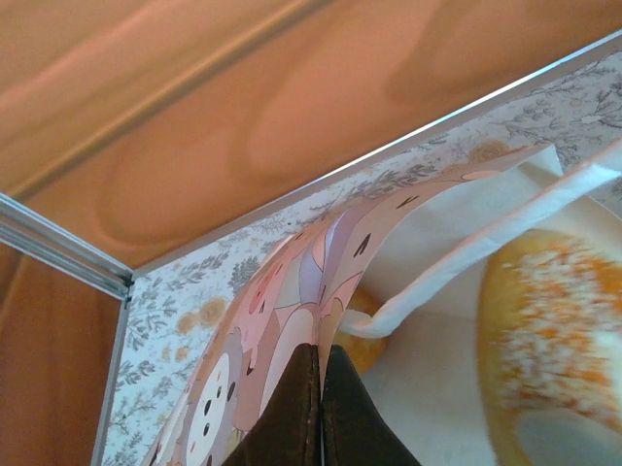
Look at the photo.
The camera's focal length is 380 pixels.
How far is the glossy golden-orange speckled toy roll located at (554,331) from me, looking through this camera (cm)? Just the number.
15.3
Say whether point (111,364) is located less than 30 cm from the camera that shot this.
No
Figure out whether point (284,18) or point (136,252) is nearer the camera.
point (284,18)
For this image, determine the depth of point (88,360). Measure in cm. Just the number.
52.4
